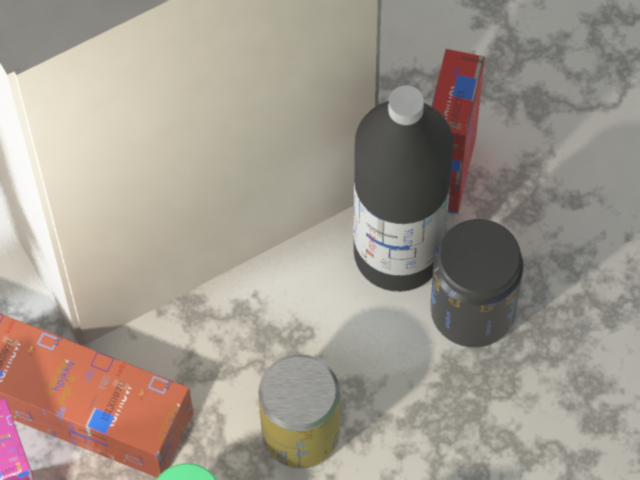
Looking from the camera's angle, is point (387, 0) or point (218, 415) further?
point (387, 0)

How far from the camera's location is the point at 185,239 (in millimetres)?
2231

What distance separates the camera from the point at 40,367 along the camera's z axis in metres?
2.230

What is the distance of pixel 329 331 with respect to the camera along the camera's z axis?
2317 mm

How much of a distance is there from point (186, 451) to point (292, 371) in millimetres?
154

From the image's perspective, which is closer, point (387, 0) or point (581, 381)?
point (581, 381)

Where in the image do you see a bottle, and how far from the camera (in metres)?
(401, 190), 2.130 metres

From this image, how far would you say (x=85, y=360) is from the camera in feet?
7.323

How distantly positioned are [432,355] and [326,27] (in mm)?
417

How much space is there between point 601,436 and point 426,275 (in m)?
0.227

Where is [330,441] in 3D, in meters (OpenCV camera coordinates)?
(0.010, 0.186, 2.225)

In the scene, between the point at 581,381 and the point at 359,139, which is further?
the point at 581,381

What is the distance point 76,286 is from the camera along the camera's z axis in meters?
2.192

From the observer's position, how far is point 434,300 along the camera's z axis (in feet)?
7.450

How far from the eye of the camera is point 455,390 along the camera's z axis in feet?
7.515

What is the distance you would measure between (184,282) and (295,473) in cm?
21.5

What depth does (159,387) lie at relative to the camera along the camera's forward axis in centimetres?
222.0

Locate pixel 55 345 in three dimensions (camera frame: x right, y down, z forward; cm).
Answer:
(-24.6, 9.8, 223.9)
